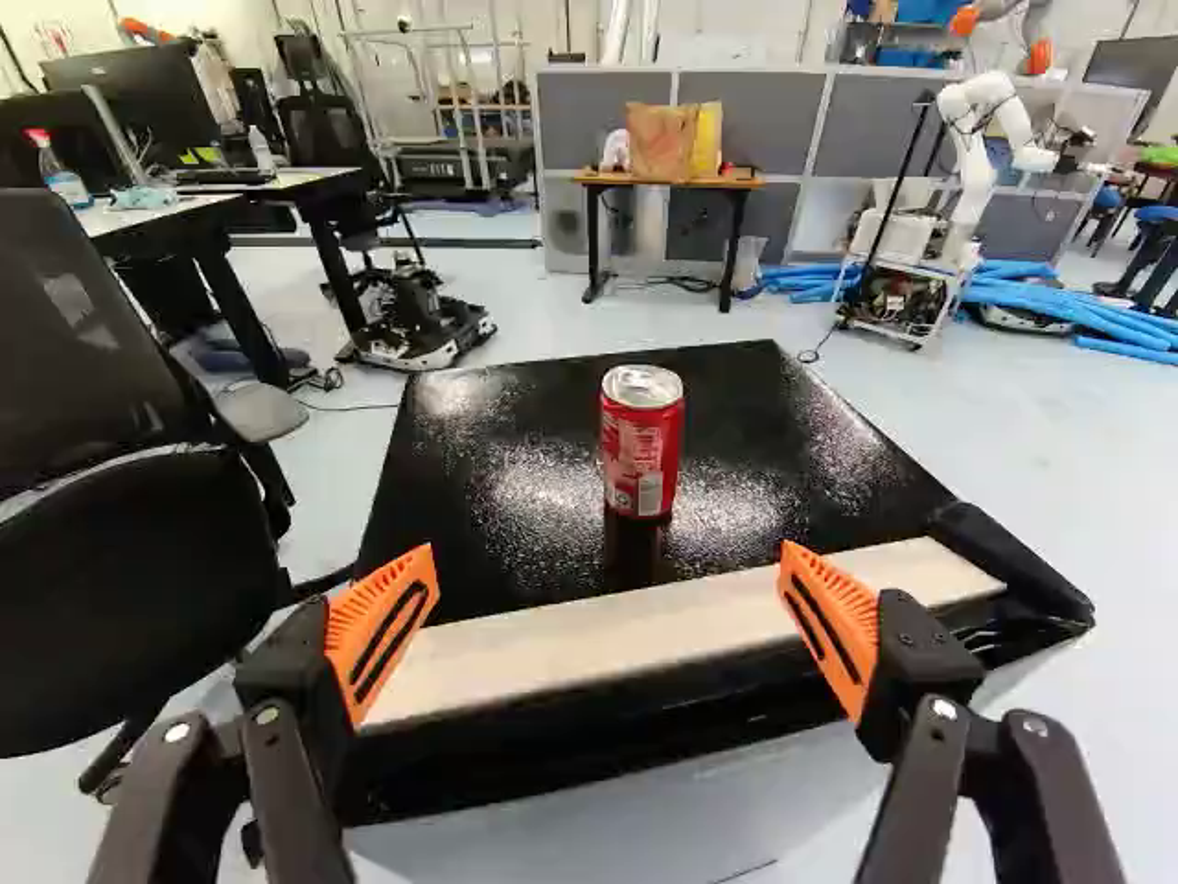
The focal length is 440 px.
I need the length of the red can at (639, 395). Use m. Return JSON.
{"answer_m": 0.11}
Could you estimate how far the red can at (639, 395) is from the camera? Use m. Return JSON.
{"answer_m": 0.29}
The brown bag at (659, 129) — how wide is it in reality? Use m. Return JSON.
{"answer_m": 0.31}
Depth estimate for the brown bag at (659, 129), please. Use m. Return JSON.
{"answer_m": 2.11}
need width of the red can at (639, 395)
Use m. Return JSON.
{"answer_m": 0.05}
